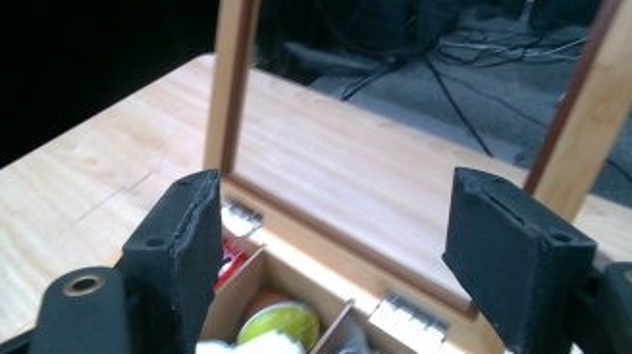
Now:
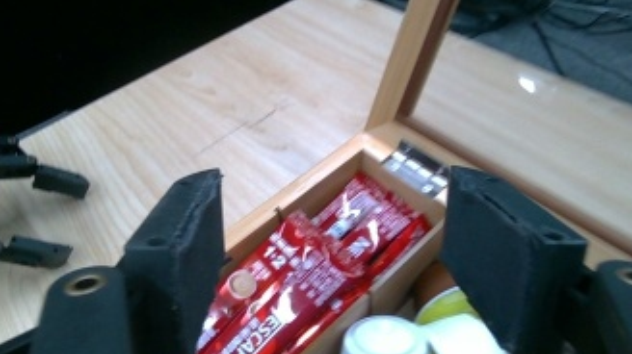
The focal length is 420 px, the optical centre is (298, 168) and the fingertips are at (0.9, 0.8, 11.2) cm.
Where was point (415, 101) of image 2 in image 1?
[234, 159]
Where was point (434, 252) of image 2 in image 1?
[256, 281]
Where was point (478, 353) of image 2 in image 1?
out of view
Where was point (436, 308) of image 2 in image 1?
[249, 330]
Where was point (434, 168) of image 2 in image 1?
[250, 213]
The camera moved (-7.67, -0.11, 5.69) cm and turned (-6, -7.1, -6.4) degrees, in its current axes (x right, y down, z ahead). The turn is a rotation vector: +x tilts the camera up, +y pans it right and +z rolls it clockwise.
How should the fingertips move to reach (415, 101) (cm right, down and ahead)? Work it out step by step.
In image 1: (234, 159)
Lens distortion: small
With the camera's turn undone = (234, 159) rotated by (6, 7.1, 6.4) degrees = (290, 111)
Disparity in x = 290 - 415 = -125 px
Pixels from centre = 290 - 298 = -8 px
Depth = (focal length · move right - pixels from centre · move ahead) / disparity = (420 · (-7.67) - (-8) · 5.69) / (-125) = (-3221.4 - (-45.52)) / (-125) = -3175.88 / (-125) = 25.4 cm
Right of the camera = (x - centre x) · depth / focal length = (415 - 298) · 25.4 / 420 = 7.1 cm
Down from the camera = (y - centre y) · depth / focal length = (101 - 168) · 25.4 / 420 = -4.1 cm
From the fingertips = (right, down, depth) - fingertips = (7.1, -4.1, 25.4) - (0.9, 0.8, 11.2) = (6.2, -4.9, 14.2) cm
Between the fingers? no
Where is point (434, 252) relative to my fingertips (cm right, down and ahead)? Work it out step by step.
In image 1: (256, 281)
Lens distortion: small
With the camera's turn undone = (256, 281) rotated by (6, 7.1, 6.4) degrees = (299, 232)
Disparity in x = 299 - 434 = -135 px
Pixels from centre = 299 - 298 = 1 px
Depth = (focal length · move right - pixels from centre · move ahead) / disparity = (420 · (-7.67) - 1 · 5.69) / (-135) = (-3221.4 - 5.69) / (-135) = -3227.09 / (-135) = 23.9 cm
Right of the camera = (x - centre x) · depth / focal length = (434 - 298) · 23.9 / 420 = 7.7 cm
Down from the camera = (y - centre y) · depth / focal length = (252 - 168) · 23.9 / 420 = 4.8 cm
From the fingertips = (right, down, depth) - fingertips = (7.7, 4.8, 23.9) - (0.9, 0.8, 11.2) = (6.8, 4.0, 12.7) cm
Between the fingers? no
